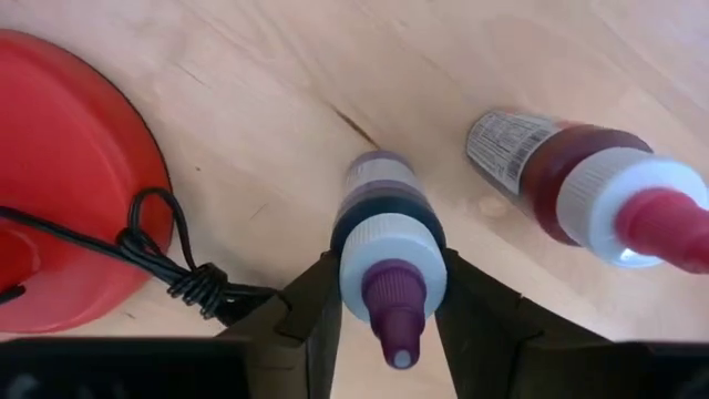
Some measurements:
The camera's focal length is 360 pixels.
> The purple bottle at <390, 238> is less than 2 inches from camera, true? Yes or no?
no
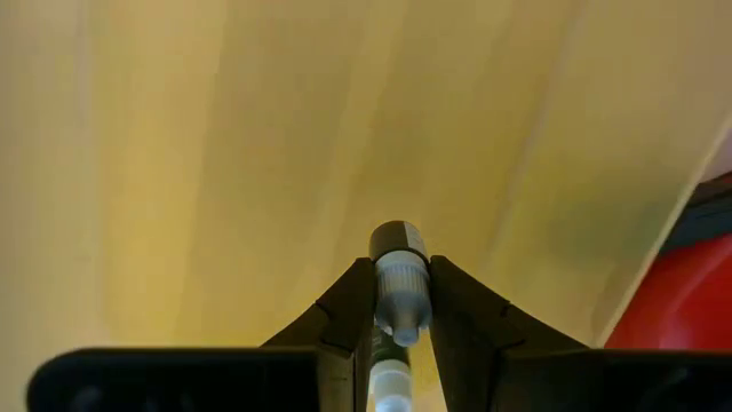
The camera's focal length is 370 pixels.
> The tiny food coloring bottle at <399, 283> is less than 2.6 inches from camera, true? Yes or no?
no
